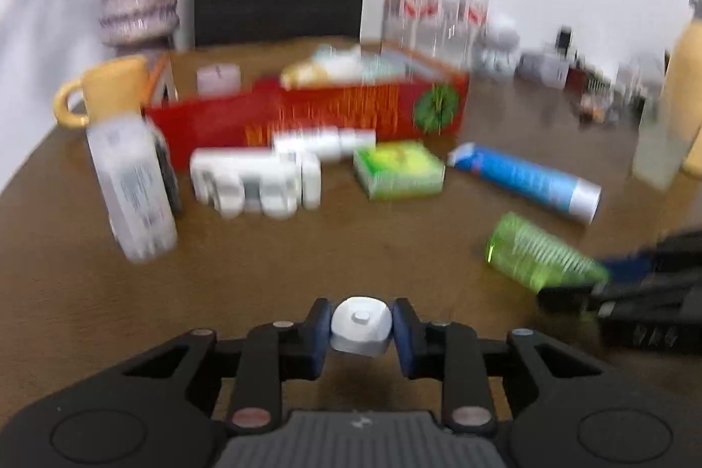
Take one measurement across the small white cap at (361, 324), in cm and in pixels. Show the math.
Real span ~ 2.0 cm
Opposite edges: (356, 354), (366, 296)
Apparent span = sqrt((366 - 356)**2 + (354 - 296)**2) = 59 px
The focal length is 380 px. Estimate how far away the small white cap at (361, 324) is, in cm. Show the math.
Depth = focal length * real span / apparent span = 380 * 2.0 / 59 = 12.9 cm
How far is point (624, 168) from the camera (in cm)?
42.1
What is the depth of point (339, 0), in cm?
50.4
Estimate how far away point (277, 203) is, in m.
0.274
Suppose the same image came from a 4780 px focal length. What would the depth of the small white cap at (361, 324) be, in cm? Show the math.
Depth = focal length * real span / apparent span = 4780 * 2.0 / 59 = 162.0 cm
